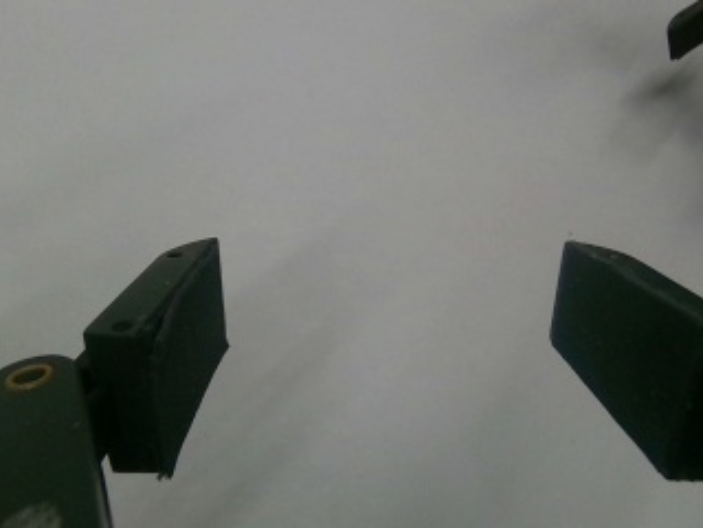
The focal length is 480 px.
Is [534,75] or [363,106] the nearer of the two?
[363,106]

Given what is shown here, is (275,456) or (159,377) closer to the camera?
(159,377)

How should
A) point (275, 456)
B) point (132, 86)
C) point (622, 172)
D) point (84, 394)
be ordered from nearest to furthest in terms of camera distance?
point (84, 394) < point (275, 456) < point (132, 86) < point (622, 172)

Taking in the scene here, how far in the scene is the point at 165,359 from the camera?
72mm

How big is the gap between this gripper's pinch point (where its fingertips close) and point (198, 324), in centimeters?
4.5

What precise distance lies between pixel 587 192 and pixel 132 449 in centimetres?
24.4

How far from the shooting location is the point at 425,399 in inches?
6.87

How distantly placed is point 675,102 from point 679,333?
0.987 ft

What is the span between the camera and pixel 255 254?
0.183m

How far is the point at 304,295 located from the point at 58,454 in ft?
0.426

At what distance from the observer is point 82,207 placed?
0.172m

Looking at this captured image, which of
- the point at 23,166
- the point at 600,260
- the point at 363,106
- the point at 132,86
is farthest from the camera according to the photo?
the point at 363,106

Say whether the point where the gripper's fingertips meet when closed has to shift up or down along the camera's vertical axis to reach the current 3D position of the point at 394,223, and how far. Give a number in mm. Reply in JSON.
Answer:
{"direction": "up", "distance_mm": 20}

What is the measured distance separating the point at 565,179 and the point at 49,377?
0.246 m

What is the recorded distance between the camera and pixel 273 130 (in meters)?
0.212

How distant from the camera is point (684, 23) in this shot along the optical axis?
26.8 cm

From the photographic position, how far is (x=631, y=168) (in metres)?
0.266

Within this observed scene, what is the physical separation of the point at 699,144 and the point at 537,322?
0.620ft

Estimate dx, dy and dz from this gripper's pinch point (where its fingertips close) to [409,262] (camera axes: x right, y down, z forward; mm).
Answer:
(17, -3, 87)

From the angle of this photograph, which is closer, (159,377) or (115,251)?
(159,377)

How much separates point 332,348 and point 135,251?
0.080 metres

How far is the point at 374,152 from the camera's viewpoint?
0.222m

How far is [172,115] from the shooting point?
0.662 feet

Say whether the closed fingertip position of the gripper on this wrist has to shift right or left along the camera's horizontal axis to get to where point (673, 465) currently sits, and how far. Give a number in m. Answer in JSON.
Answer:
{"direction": "right", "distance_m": 0.044}

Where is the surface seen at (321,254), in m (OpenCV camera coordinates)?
(-0.012, -0.004, 0.190)

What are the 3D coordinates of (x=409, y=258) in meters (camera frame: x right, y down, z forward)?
(0.024, -0.002, 0.200)

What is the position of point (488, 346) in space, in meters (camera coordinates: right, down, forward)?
(0.055, 0.033, 0.191)
